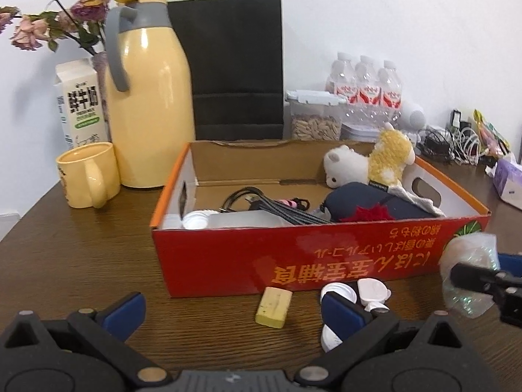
(1) If I drag the small yellow block at (x=273, y=306) straight toward the yellow mug, which way does it move in the image, left or right?
a. right
b. left
Solution: b
(2) Raising the minimum range of a depth filter until one of the small yellow block at (x=273, y=306) or the yellow mug is dropped, which goes first?
a. the small yellow block
b. the yellow mug
Solution: a
(3) If you trim the photo inward from its left edge, which gets cut off first, the yellow mug or the small yellow block at (x=273, y=306)?
a. the small yellow block
b. the yellow mug
Solution: b
(4) To focus on the small yellow block at (x=273, y=306) instead of the yellow mug, should a photographer set the lens farther or nearer?
a. farther
b. nearer
Solution: b
